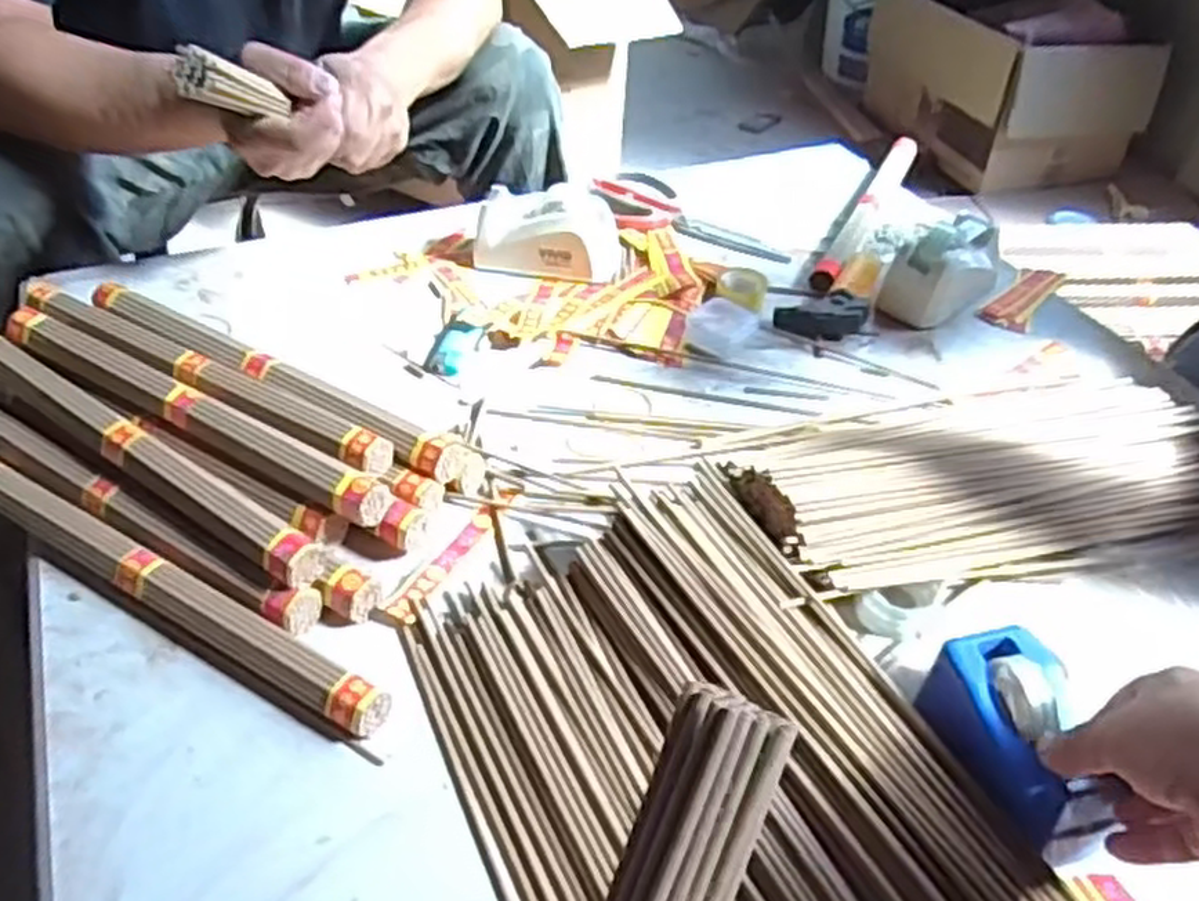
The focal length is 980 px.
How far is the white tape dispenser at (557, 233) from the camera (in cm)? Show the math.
Opposite edges: (475, 233), (623, 251)
Real span ≈ 12.4 cm
Span in the image = √((623 - 475)² + (251 - 233)²) = 149 px
Depth = focal length · real span / span in the image = 980 · 12.4 / 149 = 81.6 cm
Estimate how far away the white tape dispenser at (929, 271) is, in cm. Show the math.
Opposite edges: (876, 310), (997, 230)
Real span ≈ 11.8 cm
Span in the image = √((997 - 876)² + (310 - 230)²) = 145 px
Depth = focal length · real span / span in the image = 980 · 11.8 / 145 = 79.8 cm
